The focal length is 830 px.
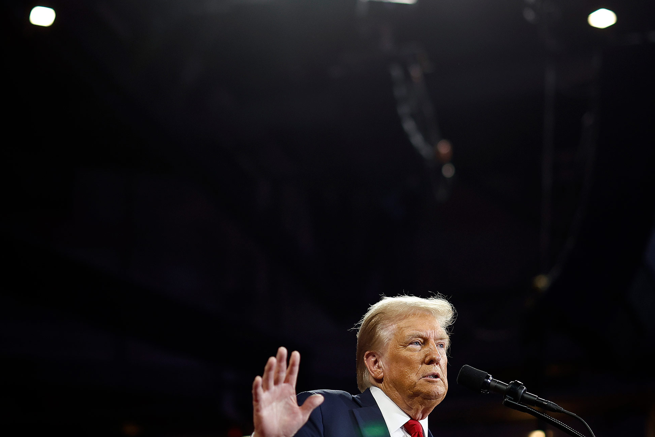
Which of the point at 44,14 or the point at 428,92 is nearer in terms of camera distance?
the point at 44,14

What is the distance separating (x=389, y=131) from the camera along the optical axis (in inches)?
242

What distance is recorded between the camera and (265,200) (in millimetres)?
7706

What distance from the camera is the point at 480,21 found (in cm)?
643

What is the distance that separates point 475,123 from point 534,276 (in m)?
2.21

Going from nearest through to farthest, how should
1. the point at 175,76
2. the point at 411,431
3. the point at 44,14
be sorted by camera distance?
the point at 411,431 → the point at 44,14 → the point at 175,76

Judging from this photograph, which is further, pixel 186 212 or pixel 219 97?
pixel 186 212

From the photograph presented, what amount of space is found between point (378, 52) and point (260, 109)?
1.91 m

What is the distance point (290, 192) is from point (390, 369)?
693 cm

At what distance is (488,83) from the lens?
246 inches

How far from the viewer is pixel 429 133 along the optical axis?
6724 millimetres

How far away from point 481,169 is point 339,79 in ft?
9.25

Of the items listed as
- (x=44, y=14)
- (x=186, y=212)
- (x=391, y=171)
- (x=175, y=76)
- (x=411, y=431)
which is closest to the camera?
(x=411, y=431)

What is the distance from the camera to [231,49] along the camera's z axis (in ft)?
21.4

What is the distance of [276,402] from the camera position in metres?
1.52

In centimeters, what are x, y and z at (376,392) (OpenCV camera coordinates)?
(11, 39, 188)

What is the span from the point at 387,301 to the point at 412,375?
0.72 feet

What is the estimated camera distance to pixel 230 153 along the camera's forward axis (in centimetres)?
698

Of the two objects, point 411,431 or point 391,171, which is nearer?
point 411,431

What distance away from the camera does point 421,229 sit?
9073mm

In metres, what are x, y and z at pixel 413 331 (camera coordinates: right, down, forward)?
(0.19, 0.25, 1.88)

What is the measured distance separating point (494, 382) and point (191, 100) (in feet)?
16.7

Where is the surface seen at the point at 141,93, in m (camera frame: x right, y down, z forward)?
(-1.22, -0.82, 5.45)
